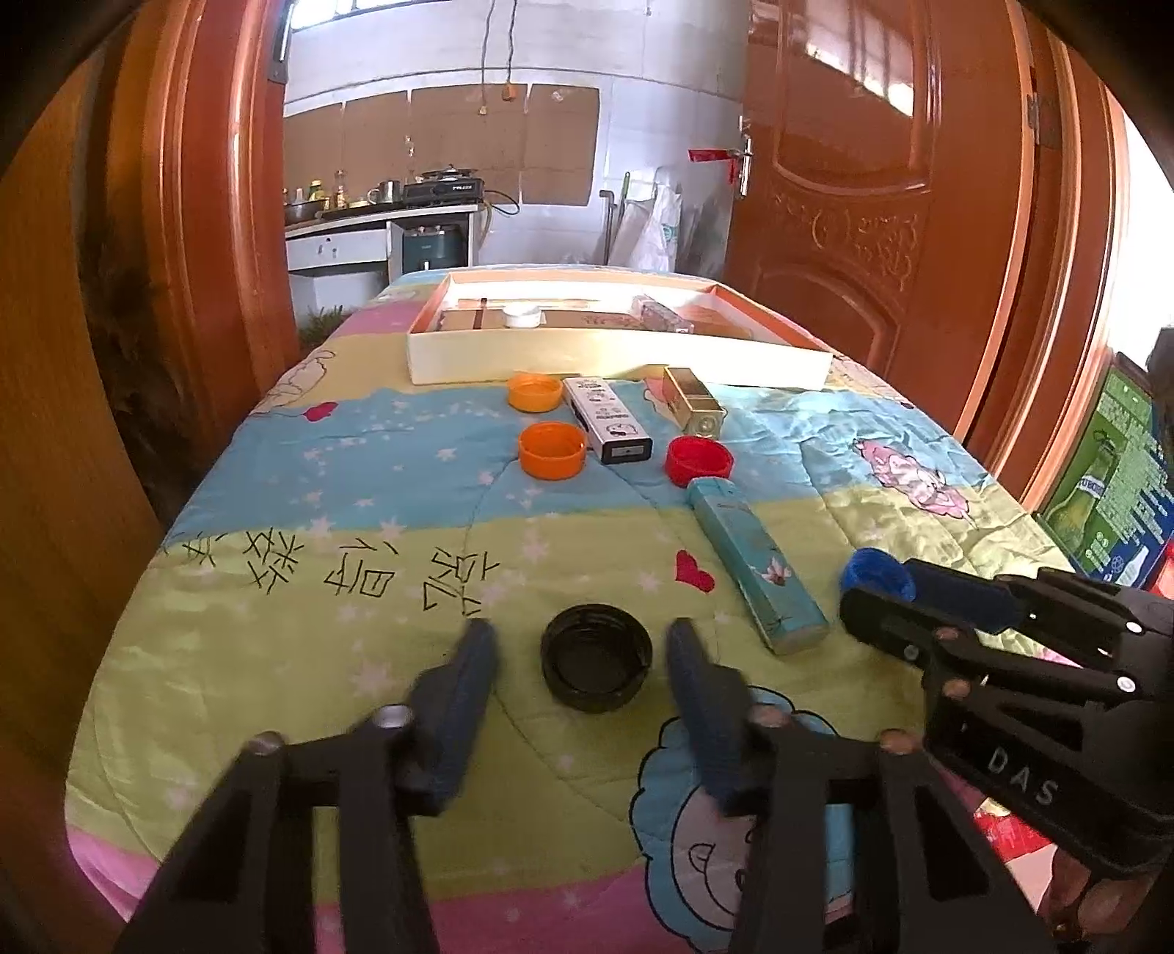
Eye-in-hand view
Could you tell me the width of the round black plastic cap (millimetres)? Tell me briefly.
Maybe 29 mm.

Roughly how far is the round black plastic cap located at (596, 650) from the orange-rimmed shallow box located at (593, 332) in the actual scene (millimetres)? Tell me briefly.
Looks like 200 mm.

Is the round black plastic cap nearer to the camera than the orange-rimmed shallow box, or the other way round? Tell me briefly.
Should be the round black plastic cap.

